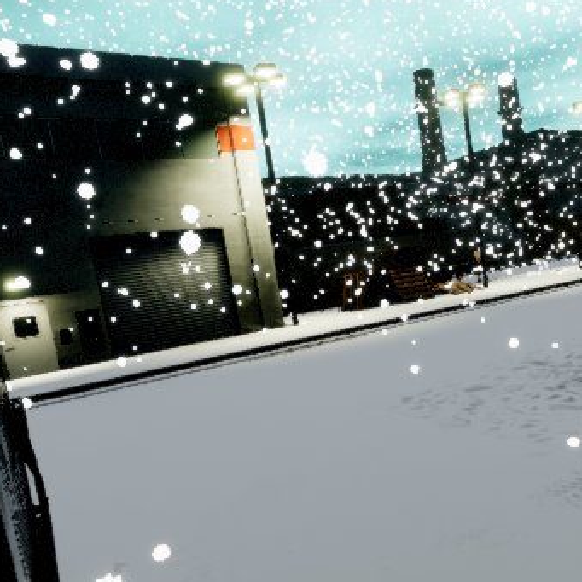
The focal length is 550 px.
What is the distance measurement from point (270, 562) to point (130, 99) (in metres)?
21.1

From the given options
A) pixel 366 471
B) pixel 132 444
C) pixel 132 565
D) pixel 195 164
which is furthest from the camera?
pixel 195 164

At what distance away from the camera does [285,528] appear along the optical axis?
455cm

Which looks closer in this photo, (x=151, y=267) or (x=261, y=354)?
(x=261, y=354)

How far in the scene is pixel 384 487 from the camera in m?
4.99

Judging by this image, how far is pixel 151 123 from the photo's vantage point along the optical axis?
2261 cm

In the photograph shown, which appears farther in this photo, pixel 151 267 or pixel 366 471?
pixel 151 267

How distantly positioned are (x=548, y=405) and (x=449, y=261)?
32044mm

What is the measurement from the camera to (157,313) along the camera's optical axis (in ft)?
73.5

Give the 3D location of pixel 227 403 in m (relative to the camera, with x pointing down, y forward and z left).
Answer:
(2.15, 10.41, 1.14)

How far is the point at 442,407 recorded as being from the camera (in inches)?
293

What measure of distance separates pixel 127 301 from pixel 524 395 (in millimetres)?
17438

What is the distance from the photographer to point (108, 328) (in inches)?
837

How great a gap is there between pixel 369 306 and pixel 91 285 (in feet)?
38.7

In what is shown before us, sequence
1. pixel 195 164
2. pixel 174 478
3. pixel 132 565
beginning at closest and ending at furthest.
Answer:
pixel 132 565 → pixel 174 478 → pixel 195 164

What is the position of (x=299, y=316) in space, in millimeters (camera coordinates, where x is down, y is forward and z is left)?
(1405, 28325, -570)

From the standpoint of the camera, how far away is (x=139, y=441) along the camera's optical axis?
8684mm

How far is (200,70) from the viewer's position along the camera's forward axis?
23.2 metres

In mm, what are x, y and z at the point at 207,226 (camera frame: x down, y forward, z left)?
(-2519, 23171, 3219)

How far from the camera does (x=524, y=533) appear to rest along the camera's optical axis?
12.0 ft

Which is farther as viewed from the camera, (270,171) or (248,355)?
(270,171)

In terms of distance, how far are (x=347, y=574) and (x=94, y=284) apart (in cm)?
1916

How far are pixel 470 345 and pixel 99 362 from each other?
14217 millimetres
